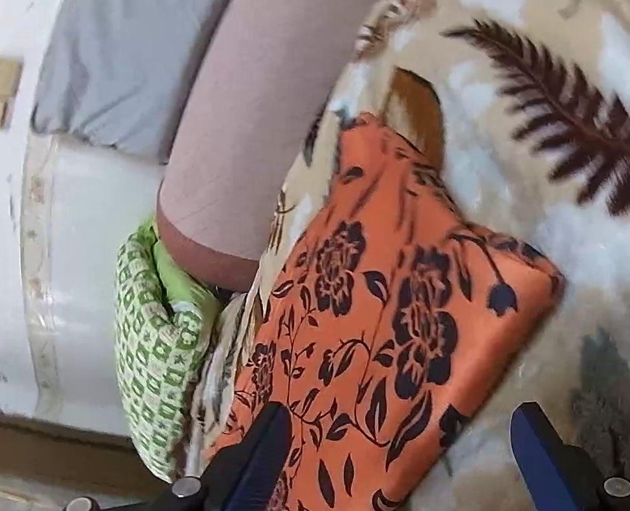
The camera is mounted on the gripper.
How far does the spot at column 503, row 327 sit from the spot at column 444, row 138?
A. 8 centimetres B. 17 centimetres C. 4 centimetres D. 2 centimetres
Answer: B
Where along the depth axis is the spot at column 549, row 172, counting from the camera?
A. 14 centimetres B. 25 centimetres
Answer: A
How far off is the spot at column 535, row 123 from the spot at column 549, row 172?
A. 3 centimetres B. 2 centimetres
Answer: A
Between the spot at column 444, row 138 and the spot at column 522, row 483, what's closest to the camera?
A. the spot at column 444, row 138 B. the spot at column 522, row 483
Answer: B
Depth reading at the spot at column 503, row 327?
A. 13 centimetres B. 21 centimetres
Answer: A
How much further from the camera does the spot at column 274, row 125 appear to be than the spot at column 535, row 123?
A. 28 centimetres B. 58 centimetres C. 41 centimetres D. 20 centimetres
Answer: C
